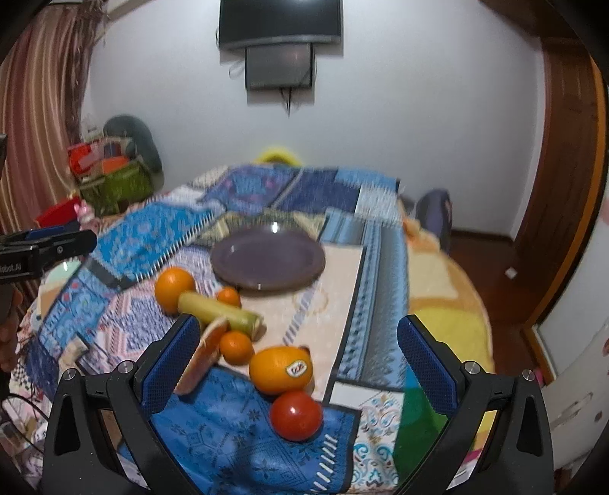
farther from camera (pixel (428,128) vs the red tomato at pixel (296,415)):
Pixel (428,128).
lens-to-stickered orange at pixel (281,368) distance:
19 centimetres.
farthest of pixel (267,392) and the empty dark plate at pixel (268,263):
The empty dark plate at pixel (268,263).
